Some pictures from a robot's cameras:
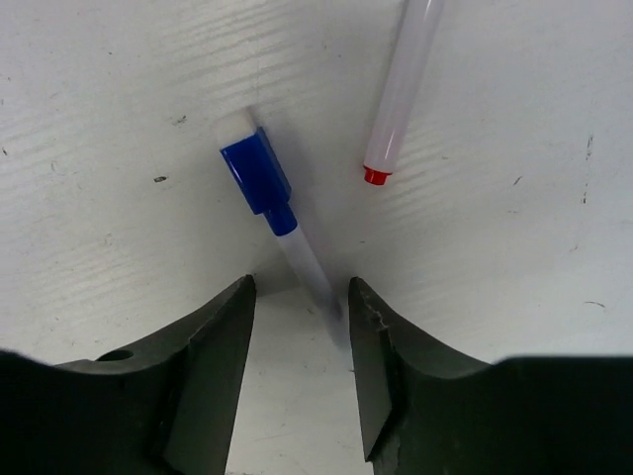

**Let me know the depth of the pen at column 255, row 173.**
Approx. 121 mm.

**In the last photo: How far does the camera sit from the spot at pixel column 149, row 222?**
Approx. 138 mm.

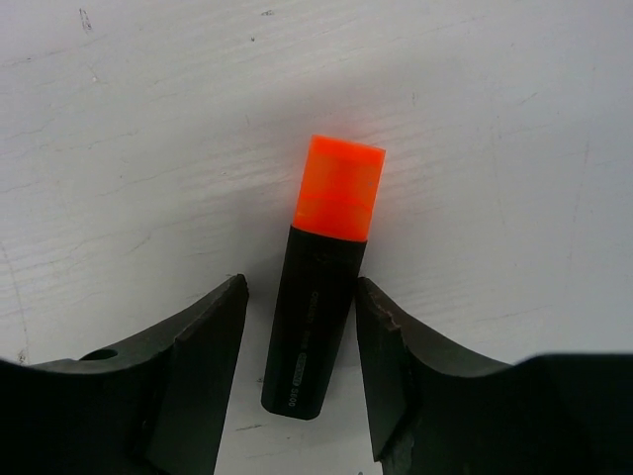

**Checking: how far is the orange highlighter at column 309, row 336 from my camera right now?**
Approx. 138 mm.

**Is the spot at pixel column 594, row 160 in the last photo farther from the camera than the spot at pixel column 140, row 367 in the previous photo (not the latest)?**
Yes.

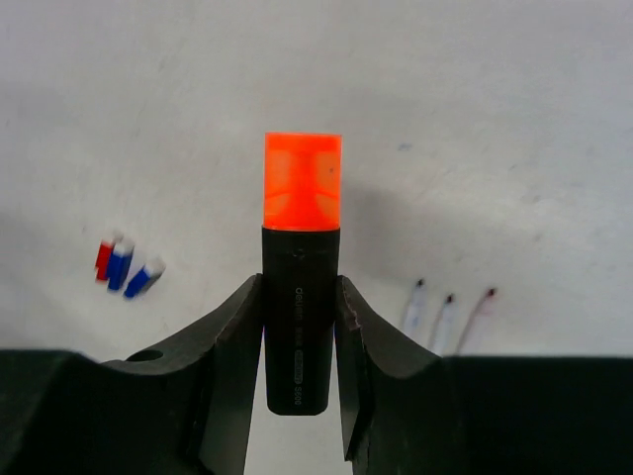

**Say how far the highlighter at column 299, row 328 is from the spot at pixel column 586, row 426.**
Approx. 110 mm.

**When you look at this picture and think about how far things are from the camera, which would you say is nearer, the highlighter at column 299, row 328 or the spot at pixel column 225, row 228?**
The highlighter at column 299, row 328.

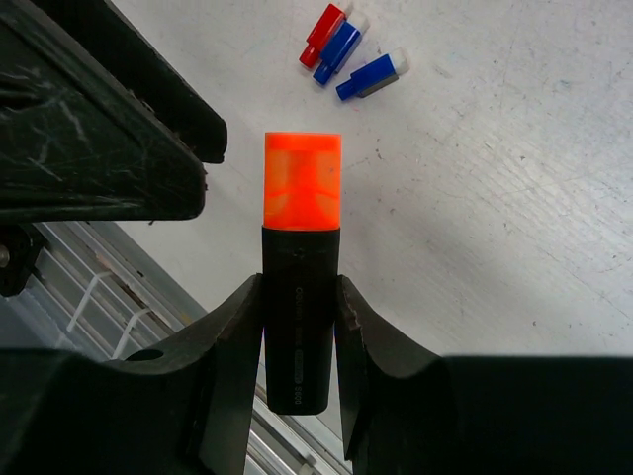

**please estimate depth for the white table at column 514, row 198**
Approx. 200 mm.

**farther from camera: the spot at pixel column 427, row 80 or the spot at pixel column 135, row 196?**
The spot at pixel column 427, row 80.

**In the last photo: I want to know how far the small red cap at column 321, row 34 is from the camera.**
Approx. 212 mm.

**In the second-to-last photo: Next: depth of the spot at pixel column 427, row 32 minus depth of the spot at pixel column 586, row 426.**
Approx. 209 mm.

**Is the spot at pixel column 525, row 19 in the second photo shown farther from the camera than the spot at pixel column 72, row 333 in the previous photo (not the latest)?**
No.

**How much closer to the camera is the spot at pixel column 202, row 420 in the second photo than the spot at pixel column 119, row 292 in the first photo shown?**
57 mm.

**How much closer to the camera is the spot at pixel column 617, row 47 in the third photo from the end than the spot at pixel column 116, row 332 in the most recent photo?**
171 mm.

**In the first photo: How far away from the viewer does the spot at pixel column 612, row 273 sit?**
Approx. 146 mm.

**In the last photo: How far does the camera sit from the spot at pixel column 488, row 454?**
Approx. 30 mm.

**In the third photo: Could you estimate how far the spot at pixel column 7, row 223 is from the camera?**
Approx. 353 mm.

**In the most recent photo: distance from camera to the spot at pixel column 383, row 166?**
Approx. 222 mm.

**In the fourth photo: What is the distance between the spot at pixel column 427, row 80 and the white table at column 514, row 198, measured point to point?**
Approx. 78 mm.

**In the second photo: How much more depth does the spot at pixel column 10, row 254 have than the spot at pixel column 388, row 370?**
Approx. 63 mm.

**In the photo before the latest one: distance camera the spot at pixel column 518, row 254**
Approx. 232 mm.

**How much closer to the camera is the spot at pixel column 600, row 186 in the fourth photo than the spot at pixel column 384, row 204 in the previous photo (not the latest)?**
67 mm.

